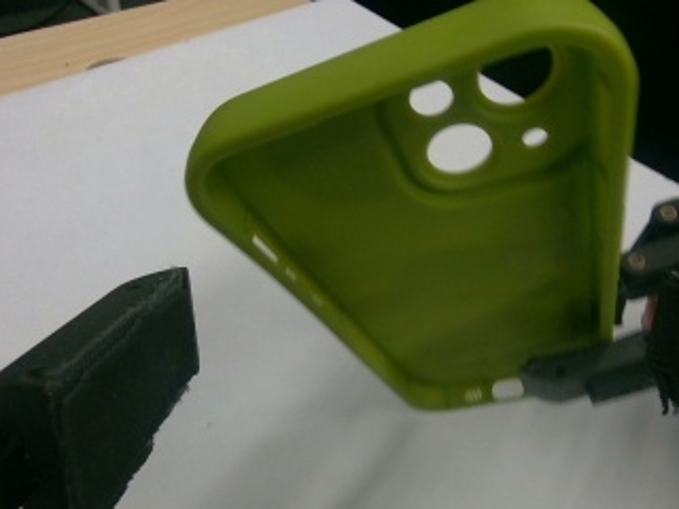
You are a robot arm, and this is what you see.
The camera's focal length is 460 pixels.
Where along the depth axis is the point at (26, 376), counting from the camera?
5.8 centimetres.

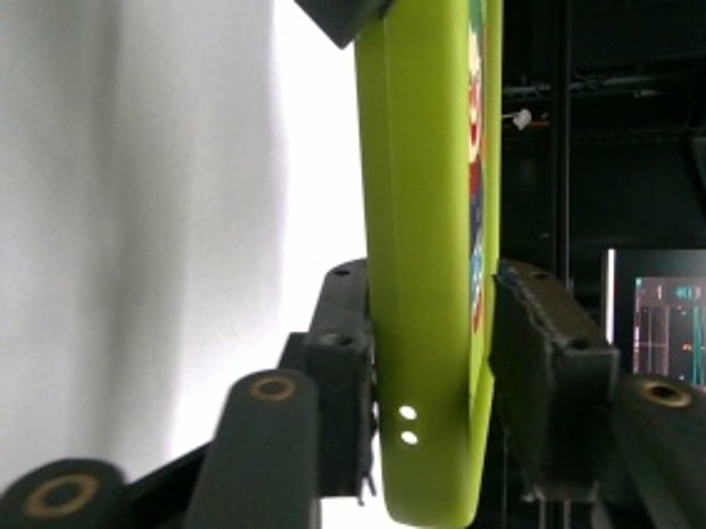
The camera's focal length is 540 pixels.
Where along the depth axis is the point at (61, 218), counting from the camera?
12.5 centimetres.

